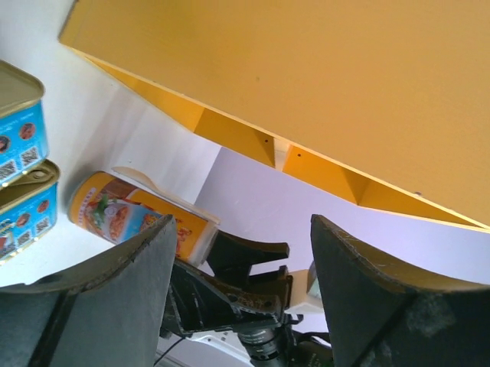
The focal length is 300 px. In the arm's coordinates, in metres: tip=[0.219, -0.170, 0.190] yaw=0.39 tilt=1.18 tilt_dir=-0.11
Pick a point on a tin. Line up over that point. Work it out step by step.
Tin: at (23, 130)
Where the gripper would land: (22, 119)
Offset right in the image ~ -0.005 m
Offset up in the image ~ -0.004 m
Image right, in the arm's axes = (cos(yaw), sin(yaw)) = (cos(0.39), sin(0.39)) = (0.925, 0.380)
Image up, in the arm's axes = (-sin(yaw), cos(yaw)) = (-0.380, 0.925)
Move = offset right * image right + offset up * image up = -0.005 * (0.925, 0.380) + (-0.004) * (-0.380, 0.925) = (-0.003, -0.006) m
New position = tip + move = (0.219, -0.170) + (-0.003, -0.006) = (0.216, -0.176) m
Distance to move = sqrt((-0.003)**2 + (-0.006)**2) = 0.007 m
Lined up already (within 0.02 m)? 0.007 < 0.02, so yes
